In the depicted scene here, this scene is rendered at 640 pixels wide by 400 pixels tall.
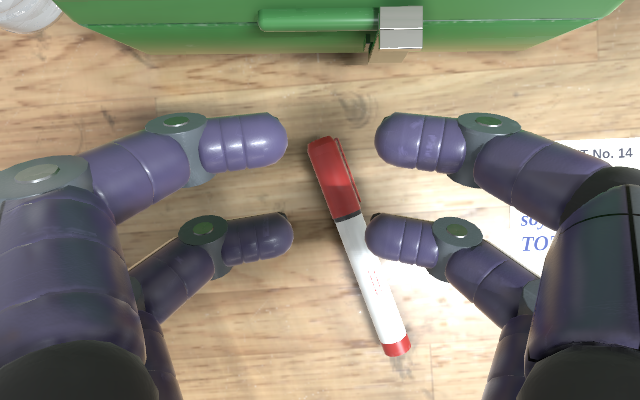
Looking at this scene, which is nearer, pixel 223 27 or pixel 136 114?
pixel 223 27

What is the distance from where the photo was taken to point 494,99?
0.685 feet

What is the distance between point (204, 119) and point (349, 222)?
0.355 feet

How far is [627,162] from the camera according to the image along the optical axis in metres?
0.208

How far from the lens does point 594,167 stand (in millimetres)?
83

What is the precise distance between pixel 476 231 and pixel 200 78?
18.0cm

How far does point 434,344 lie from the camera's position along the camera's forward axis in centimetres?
21.6

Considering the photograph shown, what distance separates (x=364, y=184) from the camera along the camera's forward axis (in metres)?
0.212

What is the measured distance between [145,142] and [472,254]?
11.4 centimetres

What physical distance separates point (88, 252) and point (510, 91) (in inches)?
9.03

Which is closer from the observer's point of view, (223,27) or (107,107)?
(223,27)

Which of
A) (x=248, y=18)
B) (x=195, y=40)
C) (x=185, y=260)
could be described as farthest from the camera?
(x=195, y=40)

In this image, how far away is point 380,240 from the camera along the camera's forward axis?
137mm

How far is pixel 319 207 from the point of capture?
21.3 cm

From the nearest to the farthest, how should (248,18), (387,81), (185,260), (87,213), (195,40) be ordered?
1. (87,213)
2. (185,260)
3. (248,18)
4. (195,40)
5. (387,81)

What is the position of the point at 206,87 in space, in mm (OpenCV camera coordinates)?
(-71, -70, 212)

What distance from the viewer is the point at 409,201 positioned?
212 mm

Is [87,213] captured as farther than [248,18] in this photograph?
No

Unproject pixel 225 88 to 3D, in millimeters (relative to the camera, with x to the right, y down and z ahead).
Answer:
(-59, -69, 211)

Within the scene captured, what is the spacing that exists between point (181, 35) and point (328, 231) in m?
0.135

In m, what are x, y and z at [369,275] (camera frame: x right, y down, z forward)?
(0.029, 0.044, 0.197)

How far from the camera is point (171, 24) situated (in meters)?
0.158

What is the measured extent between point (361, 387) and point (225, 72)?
21.7cm
